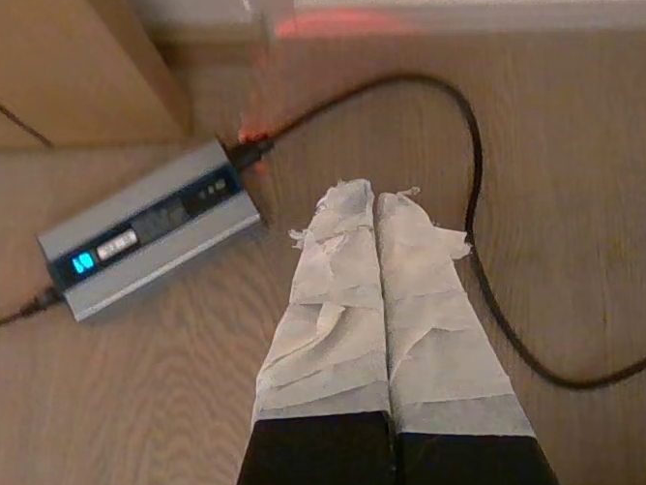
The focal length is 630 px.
Q: How far is pixel 566,156 from where the picture was taken, in inches? No need to be exact. Format: JSON
A: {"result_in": 27}
Q: 40 inches: is pixel 6,444 farther than that from the camera? Format: JSON
A: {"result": false}
Q: How far into the scene is pixel 336,85, counting from the camera, in inches? No need to be exact. Format: JSON
A: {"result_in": 28}
Q: What's the 3D distance pixel 229,99 to pixel 336,85, in inches? No need to be exact. Format: JSON
A: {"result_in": 5}
Q: From where this photo was taken, how far away is pixel 66,192, in inches? No need to be exact. Format: JSON
A: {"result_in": 27}
Q: How far is pixel 566,156 located from pixel 6,444, in inches? No need to be exact. Format: JSON
A: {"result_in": 26}
